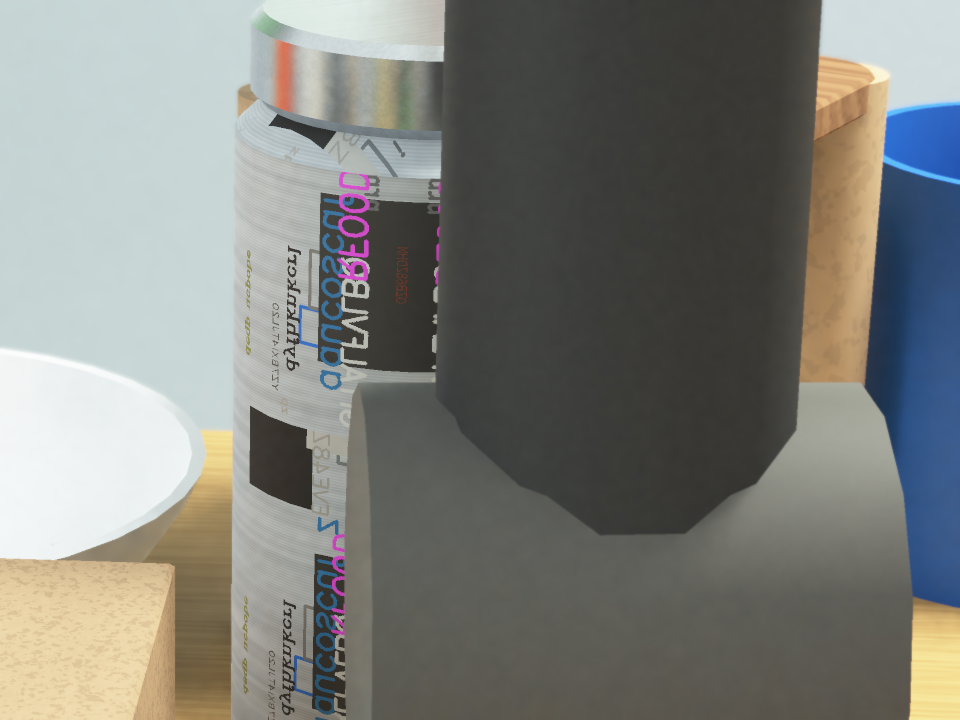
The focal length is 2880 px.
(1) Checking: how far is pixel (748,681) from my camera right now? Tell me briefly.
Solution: Looks like 34.9 centimeters.
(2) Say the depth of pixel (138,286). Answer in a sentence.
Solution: It's 297.8 centimeters away.
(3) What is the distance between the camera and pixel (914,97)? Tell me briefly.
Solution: Around 390.4 centimeters.
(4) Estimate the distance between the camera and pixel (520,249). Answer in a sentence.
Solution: It's about 34.4 centimeters away.
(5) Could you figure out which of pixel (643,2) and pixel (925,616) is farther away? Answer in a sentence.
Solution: That would be pixel (925,616).
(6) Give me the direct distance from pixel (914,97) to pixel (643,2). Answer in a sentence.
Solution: I get 363.0 centimeters.
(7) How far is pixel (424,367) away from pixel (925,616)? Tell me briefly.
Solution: Looks like 20.6 centimeters.
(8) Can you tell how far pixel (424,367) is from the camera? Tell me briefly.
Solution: 45.7 centimeters or so.
